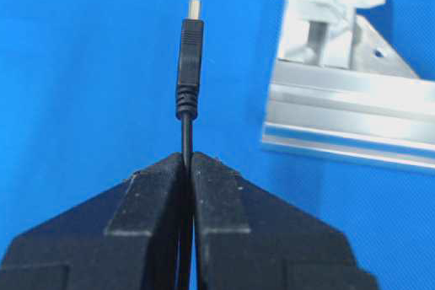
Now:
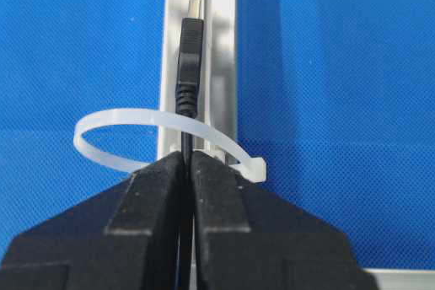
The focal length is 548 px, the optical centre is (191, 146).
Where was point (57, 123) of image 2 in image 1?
out of view
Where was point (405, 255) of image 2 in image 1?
out of view
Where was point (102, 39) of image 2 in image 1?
out of view
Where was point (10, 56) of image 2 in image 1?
out of view
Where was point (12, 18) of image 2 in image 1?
out of view
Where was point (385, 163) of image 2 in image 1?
out of view
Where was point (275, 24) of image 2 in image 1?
out of view
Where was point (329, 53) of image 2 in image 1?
out of view
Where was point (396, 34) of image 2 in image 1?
out of view
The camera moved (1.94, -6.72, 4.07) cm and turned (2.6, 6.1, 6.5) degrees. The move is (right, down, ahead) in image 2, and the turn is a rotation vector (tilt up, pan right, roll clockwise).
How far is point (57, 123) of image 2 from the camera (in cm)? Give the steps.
In image 1: out of view, so can't triangulate
Depth ≈ 24.3 cm
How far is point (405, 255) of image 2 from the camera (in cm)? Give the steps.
In image 1: out of view, so can't triangulate
Depth ≈ 21.9 cm
